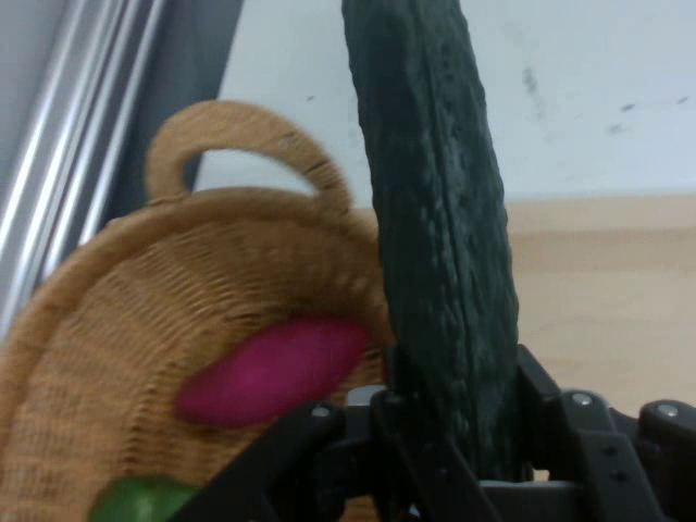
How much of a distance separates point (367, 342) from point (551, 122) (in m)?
0.168

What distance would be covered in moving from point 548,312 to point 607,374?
0.135 ft

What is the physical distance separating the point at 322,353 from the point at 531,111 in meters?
0.188

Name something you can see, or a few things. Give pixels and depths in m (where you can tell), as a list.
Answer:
- basket (119, 326)
- cucumber (440, 218): 0.141 m
- magenta vegetable (271, 370)

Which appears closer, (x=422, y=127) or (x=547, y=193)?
(x=422, y=127)

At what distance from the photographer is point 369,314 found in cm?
32.5

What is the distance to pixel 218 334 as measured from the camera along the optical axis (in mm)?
352

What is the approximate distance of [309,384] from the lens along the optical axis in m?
0.317

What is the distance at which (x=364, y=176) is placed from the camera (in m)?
0.395

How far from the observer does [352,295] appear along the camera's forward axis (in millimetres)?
328

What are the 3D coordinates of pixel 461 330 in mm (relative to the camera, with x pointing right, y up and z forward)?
(24, -15, 141)

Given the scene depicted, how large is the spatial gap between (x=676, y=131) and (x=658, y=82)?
3.2 centimetres

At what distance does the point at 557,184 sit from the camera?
1.199 feet

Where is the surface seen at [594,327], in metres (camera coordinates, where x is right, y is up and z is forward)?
(0.125, -0.035, 0.338)

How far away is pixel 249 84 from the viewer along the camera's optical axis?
0.438 m

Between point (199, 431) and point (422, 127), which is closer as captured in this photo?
point (422, 127)

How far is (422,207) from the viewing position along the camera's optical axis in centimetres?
14.2

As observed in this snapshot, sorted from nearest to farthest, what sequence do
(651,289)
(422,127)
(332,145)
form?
(422,127), (651,289), (332,145)
